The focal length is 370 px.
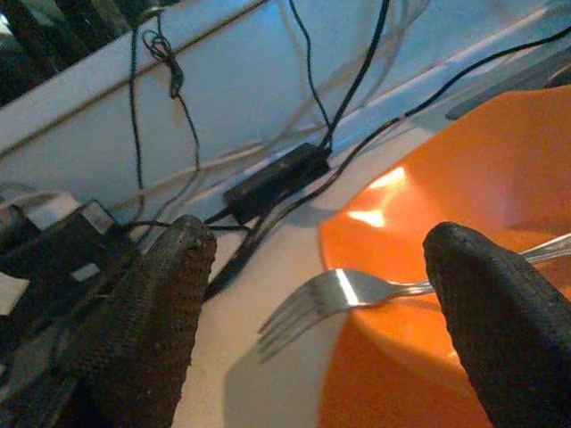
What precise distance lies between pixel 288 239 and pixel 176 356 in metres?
0.274

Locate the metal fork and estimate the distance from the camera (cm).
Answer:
(358, 290), 15.4 cm

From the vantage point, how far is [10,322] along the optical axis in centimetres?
36.1

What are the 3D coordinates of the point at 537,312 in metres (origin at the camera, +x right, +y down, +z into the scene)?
(0.044, 0.018, 0.062)

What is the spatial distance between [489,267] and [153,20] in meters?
0.410

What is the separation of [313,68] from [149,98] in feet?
0.633

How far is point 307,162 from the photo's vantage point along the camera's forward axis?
43.4 centimetres

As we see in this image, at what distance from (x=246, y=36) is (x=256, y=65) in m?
0.032

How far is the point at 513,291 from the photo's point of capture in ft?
0.224

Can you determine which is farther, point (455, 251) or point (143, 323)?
point (455, 251)

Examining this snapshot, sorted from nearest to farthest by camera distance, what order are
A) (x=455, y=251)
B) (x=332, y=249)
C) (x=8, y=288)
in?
(x=455, y=251) → (x=332, y=249) → (x=8, y=288)

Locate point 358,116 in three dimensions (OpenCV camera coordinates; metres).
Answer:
(0.089, -0.122, 0.456)

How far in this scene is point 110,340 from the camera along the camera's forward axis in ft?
0.197

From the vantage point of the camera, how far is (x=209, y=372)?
9.46 inches

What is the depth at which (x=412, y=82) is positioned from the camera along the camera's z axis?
0.447 metres

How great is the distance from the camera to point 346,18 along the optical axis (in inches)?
15.67

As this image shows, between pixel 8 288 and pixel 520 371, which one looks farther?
pixel 8 288

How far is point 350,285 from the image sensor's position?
0.156m
